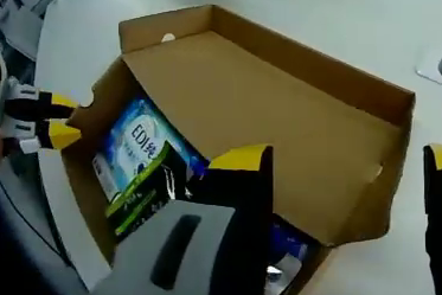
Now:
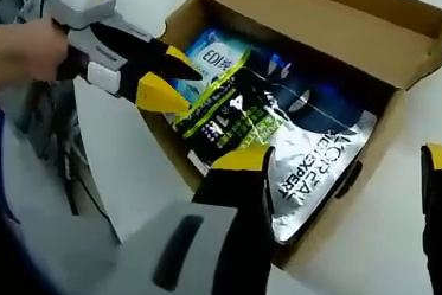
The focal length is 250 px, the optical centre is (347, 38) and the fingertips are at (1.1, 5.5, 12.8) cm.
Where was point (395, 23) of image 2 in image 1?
[349, 103]
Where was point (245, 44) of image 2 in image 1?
[168, 129]
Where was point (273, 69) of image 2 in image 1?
[190, 176]
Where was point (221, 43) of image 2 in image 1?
[149, 116]
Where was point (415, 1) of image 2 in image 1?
[374, 80]
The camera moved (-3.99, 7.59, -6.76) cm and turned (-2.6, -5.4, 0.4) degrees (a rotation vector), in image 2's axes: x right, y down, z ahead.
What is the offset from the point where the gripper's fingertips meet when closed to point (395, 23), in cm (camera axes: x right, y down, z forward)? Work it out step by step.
Same point in image 1: (349, 103)
Lens distortion: small
Corrected for the turn = (349, 103) rotated by (2.6, 5.4, -0.4) degrees = (373, 91)
Parallax in y = 91 - 23 = 68 px
Pixels from centre = 91 - 38 = 53 px
Depth = (focal length * move down - pixels from centre * move ahead) / parallax = (250 * 7.59 - 53 * (-6.76)) / 68 = (1897.5 - (-358.28)) / 68 = 2255.78 / 68 = 33.2 cm
Right of the camera = (x - centre x) * depth / focal length = (395 - 347) * 33.2 / 250 = 6.4 cm
Down from the camera = (y - centre y) * depth / focal length = (23 - 38) * 33.2 / 250 = -2.0 cm
Offset = (right, down, depth) - fingertips = (6.4, -2.0, 33.2) - (1.1, 5.5, 12.8) = (5.3, -7.5, 20.4) cm
Between the fingers? no
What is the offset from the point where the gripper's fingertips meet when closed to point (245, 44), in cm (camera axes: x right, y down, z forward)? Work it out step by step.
Same point in image 1: (168, 129)
Lens distortion: too large to triangulate
Depth: about 27.9 cm
Right of the camera: about -12.1 cm
Down from the camera: about 0.7 cm
Offset = (right, down, depth) - fingertips = (-12.1, 0.7, 27.9) - (1.1, 5.5, 12.8) = (-13.2, -4.8, 15.1) cm
Between the fingers? no
